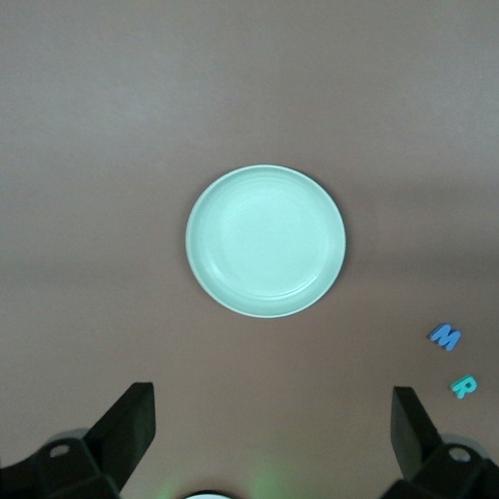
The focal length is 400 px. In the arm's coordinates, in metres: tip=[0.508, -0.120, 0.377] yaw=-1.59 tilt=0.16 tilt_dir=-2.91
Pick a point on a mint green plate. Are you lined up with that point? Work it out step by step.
Mint green plate: pixel (265, 233)
Spot straight below the gripper: (280, 233)
Error right in the picture ≈ -0.019 m
Error up in the picture ≈ 0.001 m
Picture right, in the arm's axes = (cos(yaw), sin(yaw)) = (cos(-1.59), sin(-1.59)) = (-0.019, -1.000)
Picture up, in the arm's axes = (-sin(yaw), cos(yaw)) = (1.000, -0.019)
Move = error right * picture right + error up * picture up = -0.019 * (-0.019, -1.000) + 0.001 * (1.000, -0.019) = (0.001, 0.019) m
New position = tip + move = (0.508, -0.120) + (0.001, 0.019) = (0.509, -0.101) m
Length of the move = sqrt(0.001^2 + 0.019^2) = 0.019 m
Lined up (within 0.02 m)? 0.019 < 0.02, so yes
